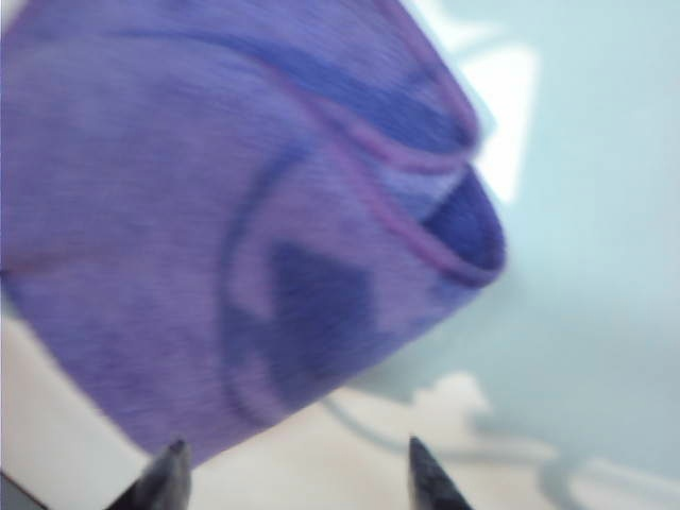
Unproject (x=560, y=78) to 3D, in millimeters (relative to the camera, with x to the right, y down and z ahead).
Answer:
(49, -40, 110)

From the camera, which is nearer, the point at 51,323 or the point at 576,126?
the point at 576,126

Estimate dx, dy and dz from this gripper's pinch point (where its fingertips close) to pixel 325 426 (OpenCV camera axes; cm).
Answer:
(0.2, 2.2, 7.0)

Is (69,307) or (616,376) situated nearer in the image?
(616,376)

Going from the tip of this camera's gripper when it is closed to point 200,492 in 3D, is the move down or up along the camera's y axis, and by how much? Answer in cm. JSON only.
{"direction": "down", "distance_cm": 6.2}

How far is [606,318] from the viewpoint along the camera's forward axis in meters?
0.121

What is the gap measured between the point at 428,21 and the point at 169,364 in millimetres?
138

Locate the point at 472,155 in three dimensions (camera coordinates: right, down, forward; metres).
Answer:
(0.032, -0.025, 0.121)

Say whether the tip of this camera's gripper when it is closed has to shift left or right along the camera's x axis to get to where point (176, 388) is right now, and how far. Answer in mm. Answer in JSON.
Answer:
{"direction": "left", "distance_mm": 51}

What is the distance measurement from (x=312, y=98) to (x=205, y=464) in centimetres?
15.0

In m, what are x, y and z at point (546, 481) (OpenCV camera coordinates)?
(0.058, 0.066, 0.140)

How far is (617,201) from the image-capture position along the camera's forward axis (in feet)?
0.369

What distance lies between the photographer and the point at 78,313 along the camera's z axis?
0.182 m

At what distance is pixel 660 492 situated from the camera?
5.06 inches

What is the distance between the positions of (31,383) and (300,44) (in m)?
0.200

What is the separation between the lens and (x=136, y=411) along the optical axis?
179 mm

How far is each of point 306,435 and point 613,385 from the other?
99 millimetres

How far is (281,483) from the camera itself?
0.599 ft

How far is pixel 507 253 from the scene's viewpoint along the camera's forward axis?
125 millimetres

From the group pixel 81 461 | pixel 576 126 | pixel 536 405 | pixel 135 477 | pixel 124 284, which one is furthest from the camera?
pixel 81 461

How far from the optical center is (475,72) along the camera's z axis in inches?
4.57

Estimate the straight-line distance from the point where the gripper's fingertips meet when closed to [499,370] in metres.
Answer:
0.065

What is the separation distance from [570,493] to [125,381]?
152 millimetres

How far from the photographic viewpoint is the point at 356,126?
5.09 inches

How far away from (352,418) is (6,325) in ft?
0.546

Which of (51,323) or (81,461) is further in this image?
(81,461)

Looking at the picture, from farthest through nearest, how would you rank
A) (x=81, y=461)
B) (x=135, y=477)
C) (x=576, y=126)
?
(x=81, y=461) > (x=576, y=126) > (x=135, y=477)
